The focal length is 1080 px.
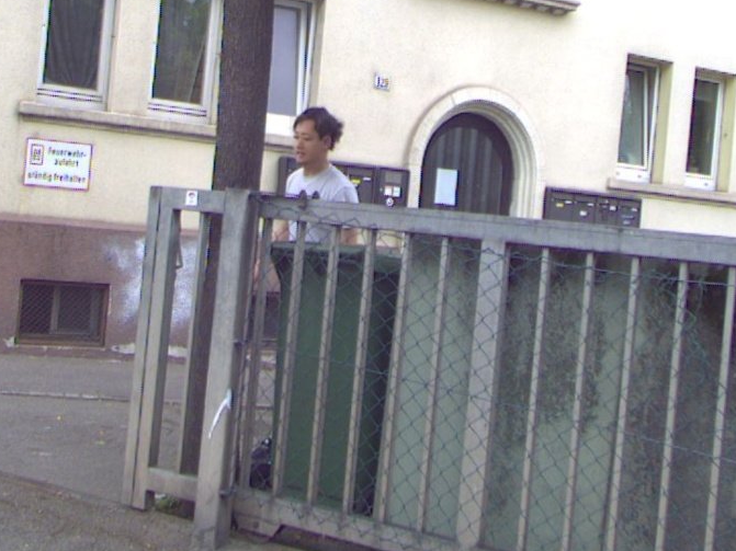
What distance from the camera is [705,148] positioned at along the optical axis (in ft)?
42.7

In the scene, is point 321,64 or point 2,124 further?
point 321,64

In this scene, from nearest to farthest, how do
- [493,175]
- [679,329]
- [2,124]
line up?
[679,329] → [2,124] → [493,175]

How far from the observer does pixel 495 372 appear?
137 inches

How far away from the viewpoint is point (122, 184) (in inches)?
319

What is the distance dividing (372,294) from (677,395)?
103 cm

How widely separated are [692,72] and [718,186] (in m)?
1.20

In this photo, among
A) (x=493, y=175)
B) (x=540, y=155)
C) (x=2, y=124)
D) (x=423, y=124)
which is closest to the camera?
(x=2, y=124)

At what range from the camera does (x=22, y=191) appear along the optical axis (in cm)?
775

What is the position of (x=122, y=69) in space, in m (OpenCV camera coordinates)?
(-1.86, -1.50, 8.02)

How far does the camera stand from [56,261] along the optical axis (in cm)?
781

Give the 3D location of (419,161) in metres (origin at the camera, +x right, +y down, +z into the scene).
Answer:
(0.43, -0.94, 9.19)

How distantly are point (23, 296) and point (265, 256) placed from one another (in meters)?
4.45

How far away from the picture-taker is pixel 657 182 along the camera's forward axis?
35.1 ft

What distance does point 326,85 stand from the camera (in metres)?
8.84

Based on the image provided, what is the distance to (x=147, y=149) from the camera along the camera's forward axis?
26.8ft

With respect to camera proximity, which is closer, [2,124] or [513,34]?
[2,124]

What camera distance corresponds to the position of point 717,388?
129 inches

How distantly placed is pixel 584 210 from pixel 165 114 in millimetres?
3969

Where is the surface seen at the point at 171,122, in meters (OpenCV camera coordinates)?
(-1.54, -1.15, 8.33)

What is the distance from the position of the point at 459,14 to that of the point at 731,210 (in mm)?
3659

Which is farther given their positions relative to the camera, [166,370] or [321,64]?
[321,64]

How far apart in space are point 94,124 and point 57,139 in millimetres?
294
